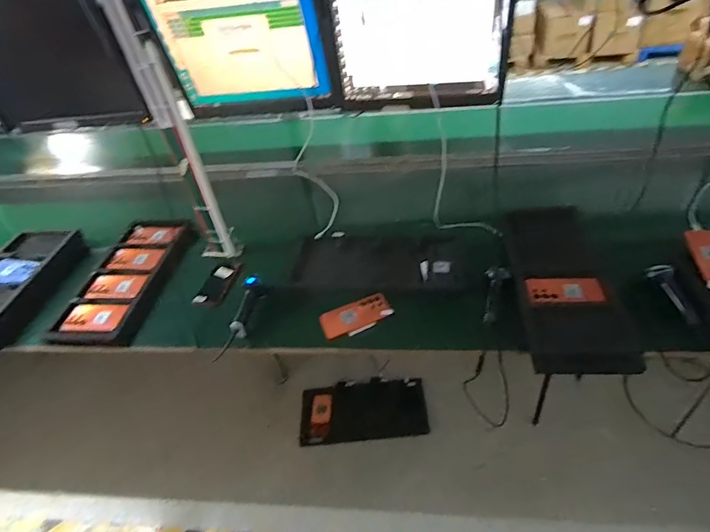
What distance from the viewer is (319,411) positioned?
161.5 cm

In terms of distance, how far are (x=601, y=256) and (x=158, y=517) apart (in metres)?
1.621

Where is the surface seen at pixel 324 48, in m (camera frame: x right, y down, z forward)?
(-0.062, -0.452, 0.861)

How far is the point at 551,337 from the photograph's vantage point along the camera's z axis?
92.5 centimetres

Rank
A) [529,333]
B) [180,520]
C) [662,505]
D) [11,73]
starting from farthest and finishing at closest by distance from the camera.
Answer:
[180,520]
[662,505]
[11,73]
[529,333]

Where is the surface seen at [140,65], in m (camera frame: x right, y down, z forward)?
(-0.469, -0.441, 0.927)

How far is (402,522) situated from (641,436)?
0.809 m

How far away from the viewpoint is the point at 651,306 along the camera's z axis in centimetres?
100.6

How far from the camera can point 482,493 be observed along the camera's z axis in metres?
1.495

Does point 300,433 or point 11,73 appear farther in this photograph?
point 300,433

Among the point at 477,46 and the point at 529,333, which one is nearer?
the point at 477,46

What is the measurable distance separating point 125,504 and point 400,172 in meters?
1.500

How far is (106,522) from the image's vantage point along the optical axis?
58.55 inches

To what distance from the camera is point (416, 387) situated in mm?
1619

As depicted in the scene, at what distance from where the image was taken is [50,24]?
1.121 metres

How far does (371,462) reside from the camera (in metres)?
1.584

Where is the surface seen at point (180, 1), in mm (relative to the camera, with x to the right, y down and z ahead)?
(-338, -517, 816)

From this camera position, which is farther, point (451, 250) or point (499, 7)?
point (451, 250)

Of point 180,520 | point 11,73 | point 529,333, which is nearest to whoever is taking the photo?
point 529,333

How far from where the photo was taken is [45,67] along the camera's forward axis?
1.150 m

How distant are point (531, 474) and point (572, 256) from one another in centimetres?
78.9

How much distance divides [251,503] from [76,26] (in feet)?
5.069

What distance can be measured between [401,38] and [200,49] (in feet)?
1.386
